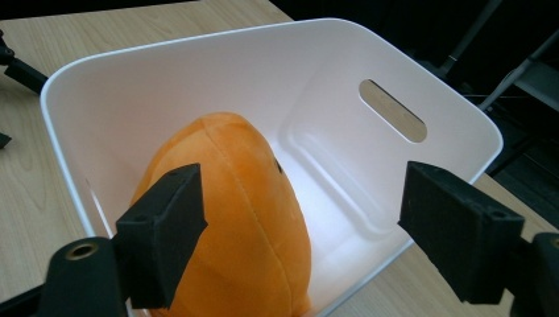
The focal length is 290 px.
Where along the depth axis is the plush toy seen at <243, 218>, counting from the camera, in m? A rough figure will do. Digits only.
0.14

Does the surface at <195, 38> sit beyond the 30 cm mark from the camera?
No

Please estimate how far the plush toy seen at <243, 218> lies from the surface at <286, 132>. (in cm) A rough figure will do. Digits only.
22

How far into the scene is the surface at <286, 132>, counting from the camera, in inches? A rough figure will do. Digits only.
14

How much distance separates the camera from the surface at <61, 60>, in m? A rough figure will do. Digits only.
0.36

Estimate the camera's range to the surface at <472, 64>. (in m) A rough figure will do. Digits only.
1.66

